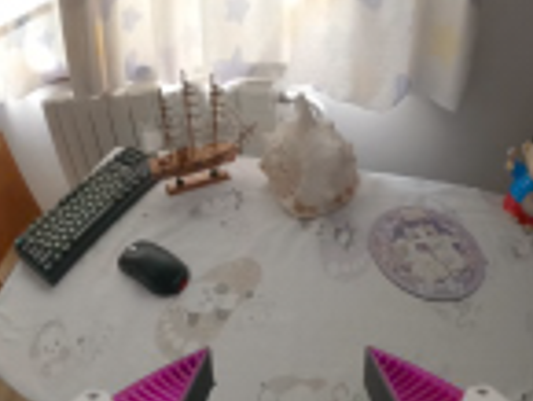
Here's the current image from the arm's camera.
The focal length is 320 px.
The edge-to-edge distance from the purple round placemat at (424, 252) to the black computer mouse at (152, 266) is 29 cm.
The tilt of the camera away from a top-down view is 51°.
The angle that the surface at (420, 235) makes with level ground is 0°.
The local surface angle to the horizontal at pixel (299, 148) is 57°.
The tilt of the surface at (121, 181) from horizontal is 7°.
